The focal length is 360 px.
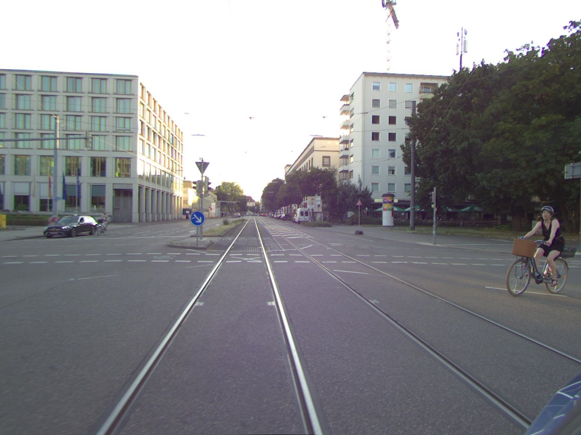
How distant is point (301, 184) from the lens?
58787mm

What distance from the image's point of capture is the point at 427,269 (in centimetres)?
1003

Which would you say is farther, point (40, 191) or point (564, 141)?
point (40, 191)

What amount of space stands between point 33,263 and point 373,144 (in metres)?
56.5

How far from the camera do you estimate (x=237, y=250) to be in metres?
14.1

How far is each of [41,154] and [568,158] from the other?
65.0m

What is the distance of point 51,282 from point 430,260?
11.0m

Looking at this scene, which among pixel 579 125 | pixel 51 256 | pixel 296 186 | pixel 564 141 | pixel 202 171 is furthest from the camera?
pixel 296 186

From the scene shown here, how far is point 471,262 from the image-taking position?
12.2 m

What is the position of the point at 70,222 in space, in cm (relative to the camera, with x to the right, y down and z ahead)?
(-1561, 33, 2518)

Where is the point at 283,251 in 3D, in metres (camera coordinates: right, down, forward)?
(-0.30, 1.27, 14.01)

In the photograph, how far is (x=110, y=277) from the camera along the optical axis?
7880mm

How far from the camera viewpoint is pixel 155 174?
68080 millimetres

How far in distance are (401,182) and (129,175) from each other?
44.7 meters

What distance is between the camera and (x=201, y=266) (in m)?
9.77

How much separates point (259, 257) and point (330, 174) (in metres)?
43.0

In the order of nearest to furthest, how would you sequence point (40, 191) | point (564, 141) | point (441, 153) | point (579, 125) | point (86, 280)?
point (86, 280)
point (579, 125)
point (564, 141)
point (441, 153)
point (40, 191)

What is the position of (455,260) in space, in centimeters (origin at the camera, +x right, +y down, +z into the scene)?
(566, 142, 1260)

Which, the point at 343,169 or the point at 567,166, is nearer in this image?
the point at 567,166

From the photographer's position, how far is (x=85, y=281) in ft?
24.0

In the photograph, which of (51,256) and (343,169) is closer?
(51,256)

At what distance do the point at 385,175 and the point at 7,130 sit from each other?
60478 mm

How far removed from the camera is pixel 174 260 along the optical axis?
35.2ft
